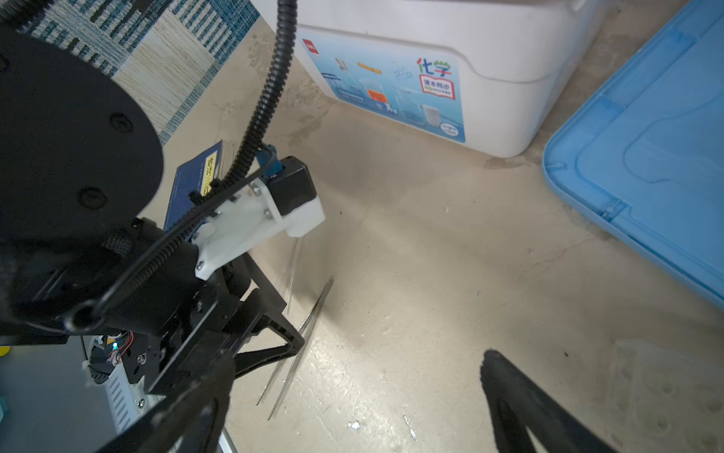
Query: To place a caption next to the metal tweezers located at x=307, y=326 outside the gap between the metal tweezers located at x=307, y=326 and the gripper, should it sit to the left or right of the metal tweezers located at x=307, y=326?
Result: left
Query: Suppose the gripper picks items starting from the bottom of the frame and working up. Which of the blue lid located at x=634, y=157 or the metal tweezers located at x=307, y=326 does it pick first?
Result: the metal tweezers
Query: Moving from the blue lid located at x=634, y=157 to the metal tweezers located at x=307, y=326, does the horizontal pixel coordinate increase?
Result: no
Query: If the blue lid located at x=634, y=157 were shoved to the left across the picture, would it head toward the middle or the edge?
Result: the middle
